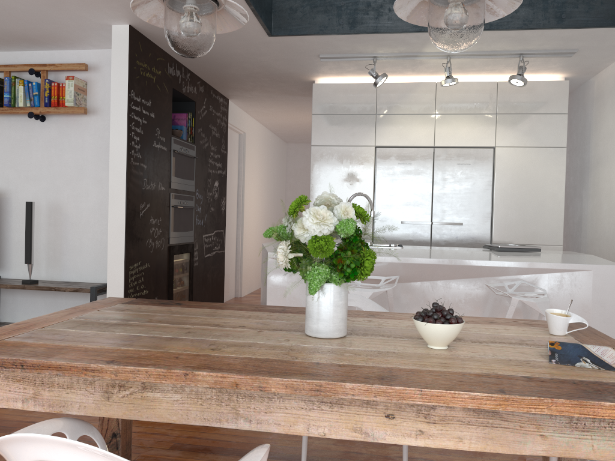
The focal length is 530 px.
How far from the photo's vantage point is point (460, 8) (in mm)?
1512

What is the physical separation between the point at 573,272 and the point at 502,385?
228 centimetres

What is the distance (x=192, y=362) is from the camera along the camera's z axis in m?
1.30

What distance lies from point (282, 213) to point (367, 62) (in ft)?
17.4

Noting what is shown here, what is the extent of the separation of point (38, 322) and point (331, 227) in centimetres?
101

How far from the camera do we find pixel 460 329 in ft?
4.89

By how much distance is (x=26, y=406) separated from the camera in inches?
53.2

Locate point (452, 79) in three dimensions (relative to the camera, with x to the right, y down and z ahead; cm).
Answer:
(119, -124, 437)

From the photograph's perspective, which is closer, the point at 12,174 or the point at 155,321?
the point at 155,321

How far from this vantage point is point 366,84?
5210 mm

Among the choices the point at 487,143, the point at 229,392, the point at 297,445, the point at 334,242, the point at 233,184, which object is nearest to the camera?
the point at 229,392

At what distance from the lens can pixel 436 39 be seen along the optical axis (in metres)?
1.58

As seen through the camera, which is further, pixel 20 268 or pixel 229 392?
pixel 20 268

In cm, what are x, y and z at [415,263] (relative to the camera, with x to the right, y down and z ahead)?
(66, 20, 328)

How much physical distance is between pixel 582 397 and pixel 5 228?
4.91 metres

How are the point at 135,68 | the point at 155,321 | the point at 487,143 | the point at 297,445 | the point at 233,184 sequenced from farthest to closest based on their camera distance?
the point at 233,184
the point at 487,143
the point at 135,68
the point at 297,445
the point at 155,321

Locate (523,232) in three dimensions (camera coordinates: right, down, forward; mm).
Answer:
(2031, 14, 5010)

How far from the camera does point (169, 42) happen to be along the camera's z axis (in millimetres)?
1686

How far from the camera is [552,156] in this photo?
4.96 meters

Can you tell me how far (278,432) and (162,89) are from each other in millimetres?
3899

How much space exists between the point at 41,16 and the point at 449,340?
12.5 feet

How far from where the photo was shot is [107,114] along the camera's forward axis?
15.1 ft

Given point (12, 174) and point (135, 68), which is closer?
point (135, 68)
